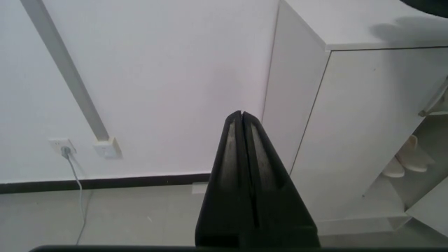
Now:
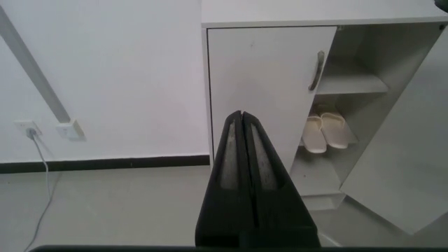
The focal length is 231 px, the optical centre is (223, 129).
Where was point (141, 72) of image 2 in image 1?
[194, 87]
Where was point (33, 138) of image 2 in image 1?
[67, 156]
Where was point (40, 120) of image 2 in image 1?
[76, 138]
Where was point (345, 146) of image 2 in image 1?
[425, 169]
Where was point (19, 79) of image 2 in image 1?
[60, 96]
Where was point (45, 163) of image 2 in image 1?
[78, 181]
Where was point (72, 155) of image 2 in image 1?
[106, 172]
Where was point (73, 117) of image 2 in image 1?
[112, 135]
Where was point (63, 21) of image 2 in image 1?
[116, 33]
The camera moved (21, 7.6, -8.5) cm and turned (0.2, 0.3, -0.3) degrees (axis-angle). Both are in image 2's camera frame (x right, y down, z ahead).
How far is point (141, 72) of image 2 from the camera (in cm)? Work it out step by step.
Match in image 1: (194, 87)
Lens distortion: small
With the camera's turn undone = (194, 87) rotated by (-0.2, -0.3, 0.3) degrees = (193, 88)
Shift in x = 193 - 141 = 52 px
Pixels from centre = 193 - 223 = -30 px
Depth = (focal length * move right - pixels from centre * move ahead) / shift = (231 * 21 - (-30) * (-8.5)) / 52 = (4851 - 255) / 52 = 4596 / 52 = 88.4 cm
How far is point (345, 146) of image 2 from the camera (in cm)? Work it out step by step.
Match in image 1: (425, 169)
Lens distortion: small
With the camera's turn undone = (425, 169) rotated by (-0.2, -0.3, 0.3) degrees = (423, 171)
Shift in x = 423 - 345 = 78 px
Pixels from centre = 423 - 223 = 200 px
Depth = (focal length * move right - pixels from centre * move ahead) / shift = (231 * 21 - 200 * (-8.5)) / 78 = (4851 - (-1700)) / 78 = 6551 / 78 = 84.0 cm
